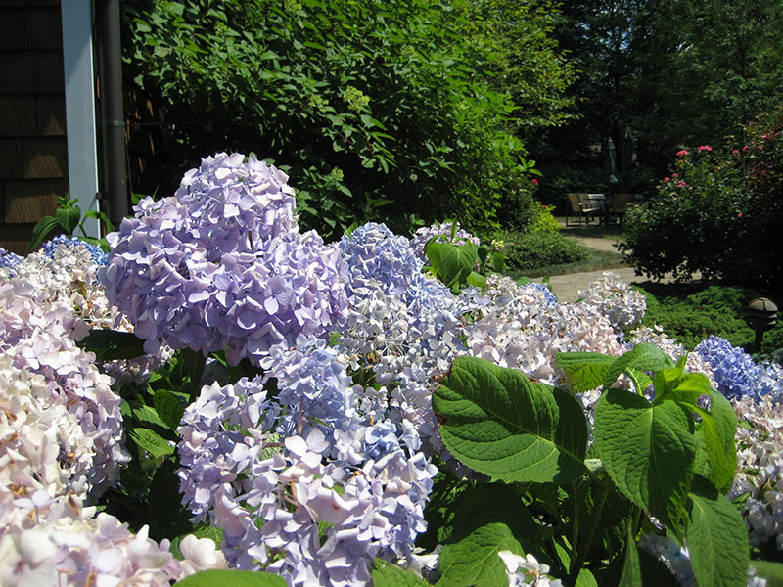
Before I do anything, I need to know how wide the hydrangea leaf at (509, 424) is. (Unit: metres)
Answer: 0.084m
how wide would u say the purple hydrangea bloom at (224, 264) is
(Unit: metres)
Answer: 0.198m
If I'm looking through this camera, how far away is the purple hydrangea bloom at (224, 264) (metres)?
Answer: 0.829m
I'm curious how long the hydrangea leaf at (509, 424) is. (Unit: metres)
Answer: 0.131m
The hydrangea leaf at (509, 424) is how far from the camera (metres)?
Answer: 0.807m
